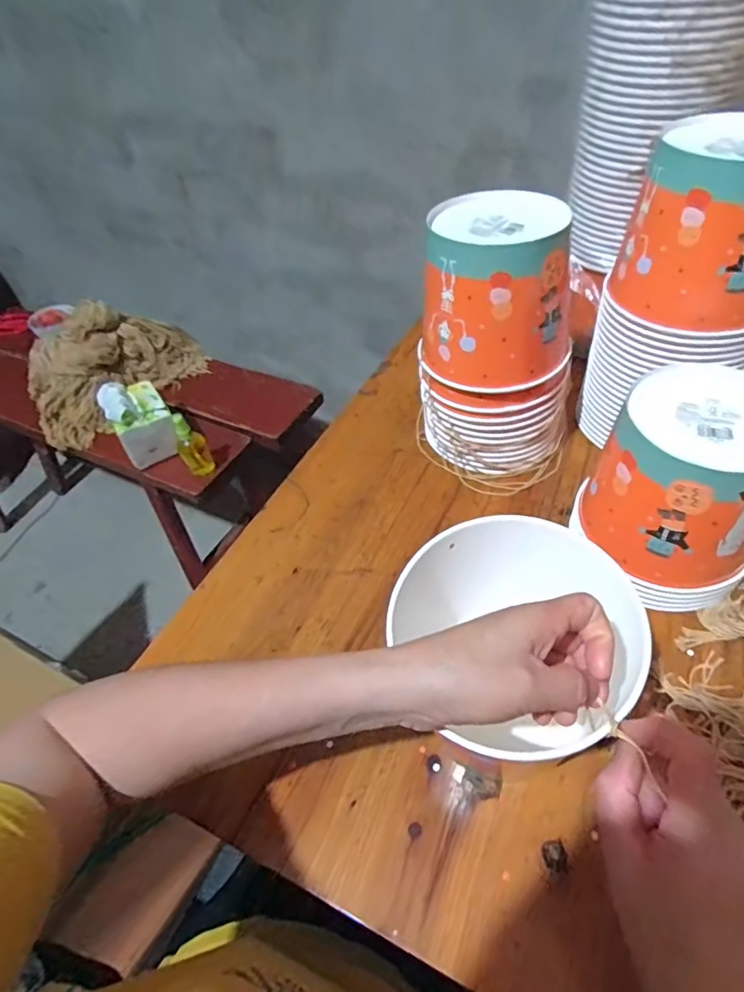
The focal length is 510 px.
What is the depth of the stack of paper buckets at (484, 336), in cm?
54.7
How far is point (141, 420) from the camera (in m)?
0.876
